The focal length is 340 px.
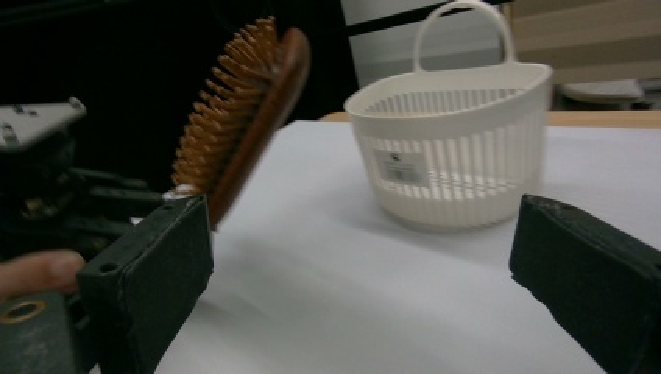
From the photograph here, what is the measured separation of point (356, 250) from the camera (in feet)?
0.93

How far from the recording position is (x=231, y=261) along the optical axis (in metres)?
0.32

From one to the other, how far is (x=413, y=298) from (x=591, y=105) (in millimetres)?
1907

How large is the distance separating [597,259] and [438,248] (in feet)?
0.64

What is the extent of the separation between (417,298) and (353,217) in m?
0.12

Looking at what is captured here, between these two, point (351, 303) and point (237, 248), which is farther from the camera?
point (237, 248)

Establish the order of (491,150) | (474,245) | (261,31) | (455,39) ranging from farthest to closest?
(455,39) → (474,245) → (491,150) → (261,31)

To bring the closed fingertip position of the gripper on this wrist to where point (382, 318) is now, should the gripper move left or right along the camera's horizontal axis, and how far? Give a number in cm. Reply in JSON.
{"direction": "right", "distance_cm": 2.5}

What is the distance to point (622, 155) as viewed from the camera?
0.29 m

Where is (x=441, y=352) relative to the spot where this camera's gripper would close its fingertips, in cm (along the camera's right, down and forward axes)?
(5.3, 8.5, 7.3)

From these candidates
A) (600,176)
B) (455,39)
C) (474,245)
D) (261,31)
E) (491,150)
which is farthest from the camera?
(455,39)

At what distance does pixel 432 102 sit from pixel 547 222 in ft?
0.89

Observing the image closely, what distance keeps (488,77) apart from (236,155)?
0.23 meters

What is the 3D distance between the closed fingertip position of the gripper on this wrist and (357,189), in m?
0.26

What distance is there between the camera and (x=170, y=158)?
4.414 feet

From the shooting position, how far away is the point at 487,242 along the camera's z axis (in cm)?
24.8

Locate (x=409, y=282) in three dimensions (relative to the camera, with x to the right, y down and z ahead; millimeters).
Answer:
(55, 67, 235)

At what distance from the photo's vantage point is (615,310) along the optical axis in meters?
0.07

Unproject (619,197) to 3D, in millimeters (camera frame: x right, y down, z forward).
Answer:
(216, 8, 250)

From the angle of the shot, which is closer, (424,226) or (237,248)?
(424,226)

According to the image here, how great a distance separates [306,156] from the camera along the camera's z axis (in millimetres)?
502

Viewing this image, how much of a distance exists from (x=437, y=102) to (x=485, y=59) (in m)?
1.21

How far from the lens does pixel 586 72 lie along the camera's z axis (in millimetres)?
1170

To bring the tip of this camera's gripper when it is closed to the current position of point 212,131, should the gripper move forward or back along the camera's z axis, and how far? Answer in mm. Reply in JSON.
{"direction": "forward", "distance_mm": 71}

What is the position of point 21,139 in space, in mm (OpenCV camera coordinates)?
(-180, -28, 197)

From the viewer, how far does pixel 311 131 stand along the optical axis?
1.969 feet
